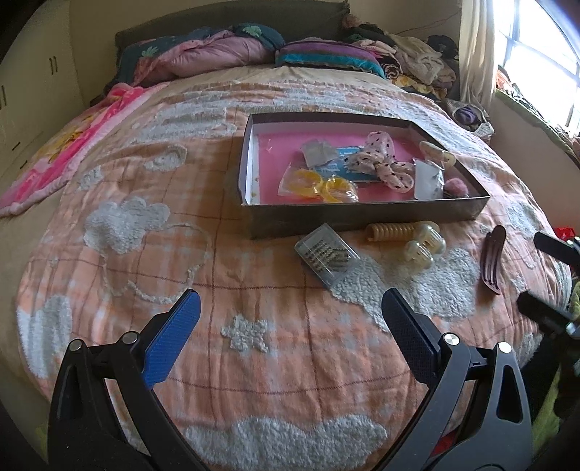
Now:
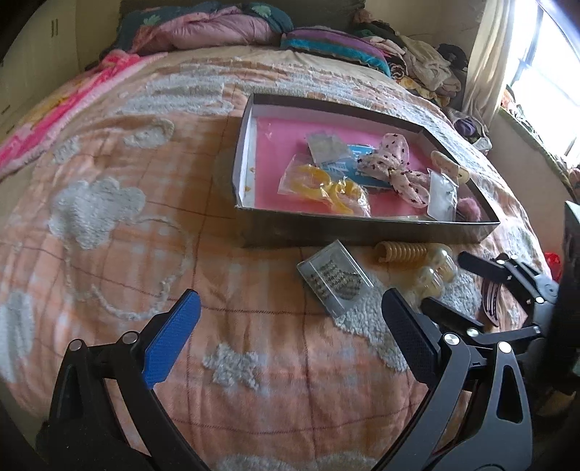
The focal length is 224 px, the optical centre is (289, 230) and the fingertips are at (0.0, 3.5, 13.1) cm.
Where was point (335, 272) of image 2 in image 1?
[325, 248]
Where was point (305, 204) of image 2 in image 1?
[301, 201]
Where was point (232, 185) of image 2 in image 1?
[239, 191]
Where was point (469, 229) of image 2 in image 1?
[456, 205]
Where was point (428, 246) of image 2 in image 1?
[415, 225]
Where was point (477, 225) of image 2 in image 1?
[463, 200]
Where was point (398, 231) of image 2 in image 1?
[384, 214]
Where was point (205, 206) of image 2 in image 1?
[220, 212]
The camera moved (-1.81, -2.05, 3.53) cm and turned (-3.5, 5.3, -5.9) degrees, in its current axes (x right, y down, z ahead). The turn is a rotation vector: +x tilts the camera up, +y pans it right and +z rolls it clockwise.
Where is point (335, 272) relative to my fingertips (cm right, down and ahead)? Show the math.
In image 1: (325, 248)
Lens distortion: small
Without the rotation = (325, 248) rotated by (3.5, -5.3, 5.9) degrees = (303, 237)
Disparity in y = 237 - 272 = -35 px
Pixels from centre = 237 - 230 = 7 px
Depth = (focal length * move down - pixels from centre * move ahead) / disparity = (224 * (-2.05) - 7 * 3.53) / (-35) = (-459.2 - 24.71) / (-35) = -483.91 / (-35) = 13.8 cm
Right of the camera = (x - centre x) * depth / focal length = (335 - 289) * 13.8 / 224 = 2.8 cm
Down from the camera = (y - centre y) * depth / focal length = (272 - 230) * 13.8 / 224 = 2.6 cm
From the fingertips = (right, down, depth) - fingertips = (2.8, 2.6, 13.8) - (0.0, 3.5, 13.1) = (2.8, -0.9, 0.7) cm
Is that point where the fingertips would close? maybe
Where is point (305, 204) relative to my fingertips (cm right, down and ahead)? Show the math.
In image 1: (301, 201)
Lens distortion: small
Without the rotation = (301, 201) rotated by (3.5, -5.3, 5.9) degrees = (284, 187)
Disparity in x = 284 - 305 = -21 px
Pixels from centre = 284 - 289 = -5 px
Depth = (focal length * move right - pixels from centre * move ahead) / disparity = (224 * (-1.81) - (-5) * 3.53) / (-21) = (-405.44 - (-17.65)) / (-21) = -387.79 / (-21) = 18.5 cm
Right of the camera = (x - centre x) * depth / focal length = (305 - 289) * 18.5 / 224 = 1.3 cm
Down from the camera = (y - centre y) * depth / focal length = (204 - 230) * 18.5 / 224 = -2.1 cm
From the fingertips = (right, down, depth) - fingertips = (1.3, -2.1, 18.5) - (0.0, 3.5, 13.1) = (1.3, -5.6, 5.4) cm
Is that point where the fingertips would close? no
